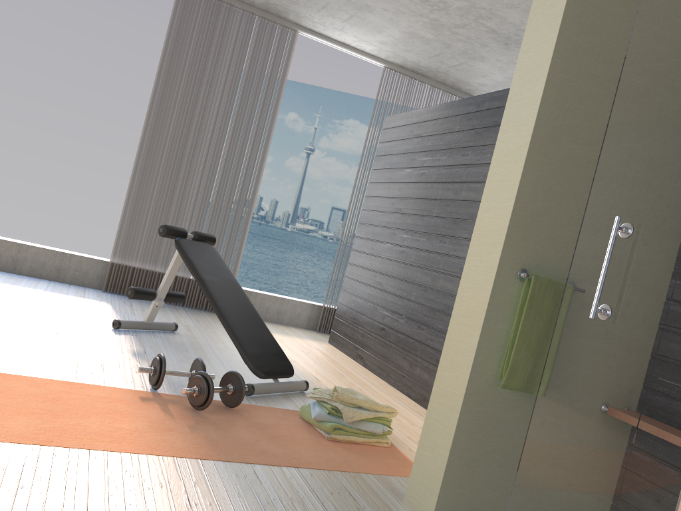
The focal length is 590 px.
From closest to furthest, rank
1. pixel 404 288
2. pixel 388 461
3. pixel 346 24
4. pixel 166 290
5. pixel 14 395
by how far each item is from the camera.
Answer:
pixel 14 395 → pixel 388 461 → pixel 166 290 → pixel 404 288 → pixel 346 24

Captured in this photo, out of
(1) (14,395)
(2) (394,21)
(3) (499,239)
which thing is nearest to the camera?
(3) (499,239)

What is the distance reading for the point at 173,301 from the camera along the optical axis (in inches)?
161

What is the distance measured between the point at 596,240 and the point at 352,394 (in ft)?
4.86

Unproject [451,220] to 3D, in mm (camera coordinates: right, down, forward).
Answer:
(761, -240, 4051)

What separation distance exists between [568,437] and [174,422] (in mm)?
1564

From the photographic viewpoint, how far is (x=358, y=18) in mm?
4917

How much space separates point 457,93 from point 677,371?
16.8ft

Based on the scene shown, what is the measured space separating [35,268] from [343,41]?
11.1 ft

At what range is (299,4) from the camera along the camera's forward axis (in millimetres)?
4936

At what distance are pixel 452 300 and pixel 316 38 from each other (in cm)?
305

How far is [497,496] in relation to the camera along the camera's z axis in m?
2.24

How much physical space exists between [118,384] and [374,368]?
2.21 m

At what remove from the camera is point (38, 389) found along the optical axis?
245cm

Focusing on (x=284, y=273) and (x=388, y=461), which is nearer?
(x=388, y=461)

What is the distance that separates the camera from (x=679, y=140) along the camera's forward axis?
1.59 m

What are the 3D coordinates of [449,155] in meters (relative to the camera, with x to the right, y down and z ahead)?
(0.79, -0.72, 4.26)

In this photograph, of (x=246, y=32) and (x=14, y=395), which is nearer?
(x=14, y=395)

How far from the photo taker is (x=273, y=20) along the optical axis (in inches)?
211

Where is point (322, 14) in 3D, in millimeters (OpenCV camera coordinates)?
(-156, -2055, 5028)

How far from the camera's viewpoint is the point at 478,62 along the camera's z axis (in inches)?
205

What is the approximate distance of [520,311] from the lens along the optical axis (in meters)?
2.14

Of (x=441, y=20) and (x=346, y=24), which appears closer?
(x=441, y=20)
